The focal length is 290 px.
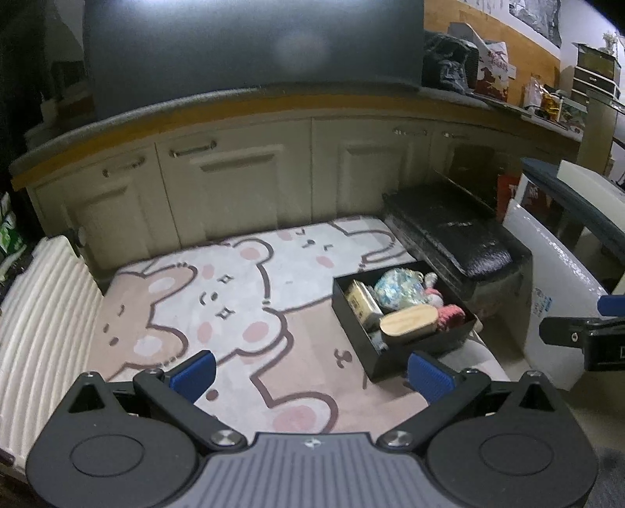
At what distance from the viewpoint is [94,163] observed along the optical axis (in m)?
0.48

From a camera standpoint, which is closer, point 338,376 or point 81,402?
point 81,402

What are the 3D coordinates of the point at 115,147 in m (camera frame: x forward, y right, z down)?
(0.468, -0.420, -0.293)

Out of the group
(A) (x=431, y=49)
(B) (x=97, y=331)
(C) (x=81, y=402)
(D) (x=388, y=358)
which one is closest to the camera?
(C) (x=81, y=402)

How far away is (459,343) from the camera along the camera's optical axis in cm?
46.2

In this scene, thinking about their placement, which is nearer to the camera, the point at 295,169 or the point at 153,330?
the point at 153,330

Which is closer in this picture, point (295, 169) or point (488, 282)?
point (488, 282)

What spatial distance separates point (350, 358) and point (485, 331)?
1.546 feet

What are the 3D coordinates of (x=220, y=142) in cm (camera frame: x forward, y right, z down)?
(56.5, -20.0, -31.3)

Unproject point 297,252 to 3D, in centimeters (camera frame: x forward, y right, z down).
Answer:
(68.1, -3.2, -7.6)

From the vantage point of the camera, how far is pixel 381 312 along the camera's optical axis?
1.493ft

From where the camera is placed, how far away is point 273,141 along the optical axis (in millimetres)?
602

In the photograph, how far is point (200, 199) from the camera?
25.29 inches

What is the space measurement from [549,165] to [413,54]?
18.70 inches

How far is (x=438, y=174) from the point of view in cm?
73.7

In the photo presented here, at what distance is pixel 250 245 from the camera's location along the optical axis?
0.70 m

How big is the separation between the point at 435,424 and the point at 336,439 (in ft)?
0.09

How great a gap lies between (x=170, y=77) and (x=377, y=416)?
2.292 ft

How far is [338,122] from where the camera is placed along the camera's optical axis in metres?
0.61

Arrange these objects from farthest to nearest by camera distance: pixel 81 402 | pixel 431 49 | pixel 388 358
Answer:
pixel 431 49
pixel 388 358
pixel 81 402

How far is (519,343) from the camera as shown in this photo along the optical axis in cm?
64.0

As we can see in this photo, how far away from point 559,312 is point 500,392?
64.8 cm

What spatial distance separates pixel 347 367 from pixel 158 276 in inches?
18.85
